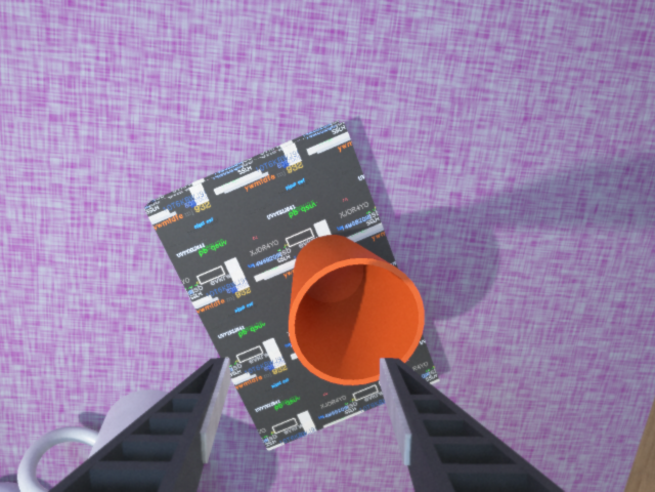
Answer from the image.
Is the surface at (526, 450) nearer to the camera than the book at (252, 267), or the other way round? book at (252, 267)
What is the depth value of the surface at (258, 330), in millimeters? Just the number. 347
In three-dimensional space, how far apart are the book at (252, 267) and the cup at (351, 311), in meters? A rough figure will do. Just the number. 0.07
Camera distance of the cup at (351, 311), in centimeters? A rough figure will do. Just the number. 33
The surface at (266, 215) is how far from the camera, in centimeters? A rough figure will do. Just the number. 33
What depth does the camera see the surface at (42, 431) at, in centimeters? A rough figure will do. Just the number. 37
